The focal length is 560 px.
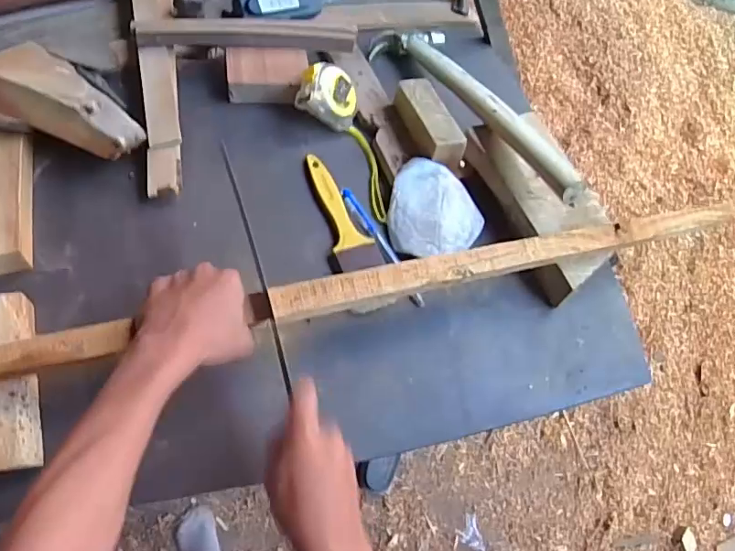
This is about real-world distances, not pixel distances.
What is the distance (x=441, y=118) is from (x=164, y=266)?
0.320m

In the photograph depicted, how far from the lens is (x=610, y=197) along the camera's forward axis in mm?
1651

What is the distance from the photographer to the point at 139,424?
0.292 meters

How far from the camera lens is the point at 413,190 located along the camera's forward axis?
575 millimetres

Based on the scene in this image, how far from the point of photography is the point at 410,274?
47.2 cm

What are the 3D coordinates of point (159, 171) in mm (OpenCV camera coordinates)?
(-198, -107, 522)

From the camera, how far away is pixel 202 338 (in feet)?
1.201

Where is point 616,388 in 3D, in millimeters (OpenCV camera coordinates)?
(280, 108, 569)

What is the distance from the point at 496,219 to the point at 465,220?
0.039 meters

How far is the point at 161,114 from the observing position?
54.8cm

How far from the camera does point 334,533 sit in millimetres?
334

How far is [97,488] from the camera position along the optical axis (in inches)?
9.65

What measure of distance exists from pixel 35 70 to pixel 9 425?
1.185 feet

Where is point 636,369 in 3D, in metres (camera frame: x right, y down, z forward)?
(0.317, 0.091, 0.591)

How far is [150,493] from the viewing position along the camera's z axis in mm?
398

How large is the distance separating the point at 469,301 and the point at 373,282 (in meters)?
0.139
